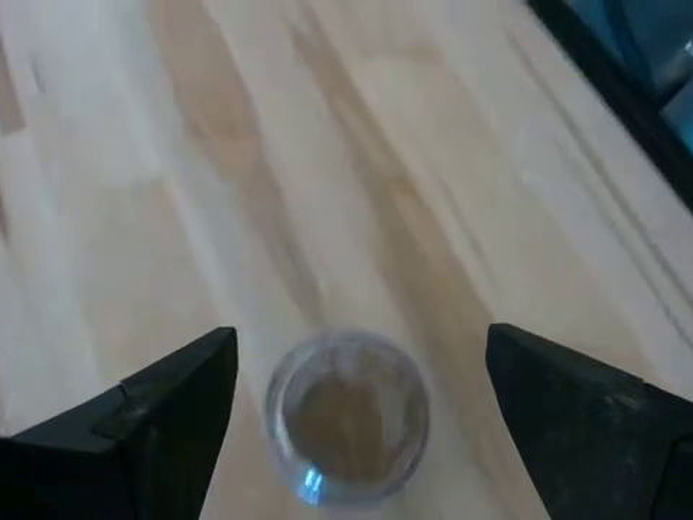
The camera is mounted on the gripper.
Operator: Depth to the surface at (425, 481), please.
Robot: 15 cm or so.
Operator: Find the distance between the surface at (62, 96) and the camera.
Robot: I'd estimate 19 cm.
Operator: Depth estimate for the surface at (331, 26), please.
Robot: That's 21 cm.
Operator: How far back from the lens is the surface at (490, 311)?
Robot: Roughly 17 cm.
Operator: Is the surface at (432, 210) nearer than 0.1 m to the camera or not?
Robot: No
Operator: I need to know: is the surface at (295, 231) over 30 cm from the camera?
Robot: No
